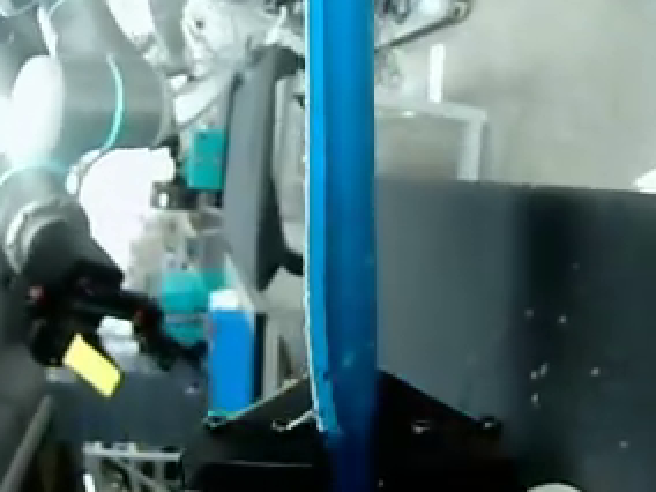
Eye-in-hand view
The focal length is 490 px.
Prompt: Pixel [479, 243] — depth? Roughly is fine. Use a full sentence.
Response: From the viewpoint of this photo, pixel [479, 243] is 35 centimetres away.

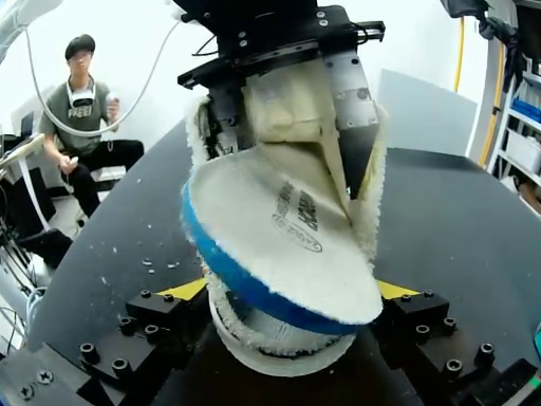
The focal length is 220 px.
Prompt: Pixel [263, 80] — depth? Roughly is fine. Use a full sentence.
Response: From the viewpoint of this photo, pixel [263, 80] is 13 centimetres away.

